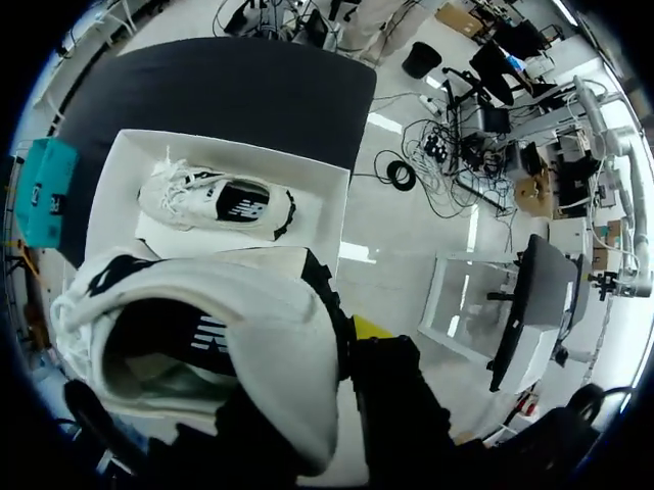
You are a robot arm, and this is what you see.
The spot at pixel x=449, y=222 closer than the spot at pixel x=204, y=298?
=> No.
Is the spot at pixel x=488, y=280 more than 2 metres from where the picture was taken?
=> No.
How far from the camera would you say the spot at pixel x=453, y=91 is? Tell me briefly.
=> Around 1.46 metres.
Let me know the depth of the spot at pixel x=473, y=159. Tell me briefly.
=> 1.30 metres from the camera.
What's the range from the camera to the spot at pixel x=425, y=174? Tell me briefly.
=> 1.32 metres or so.
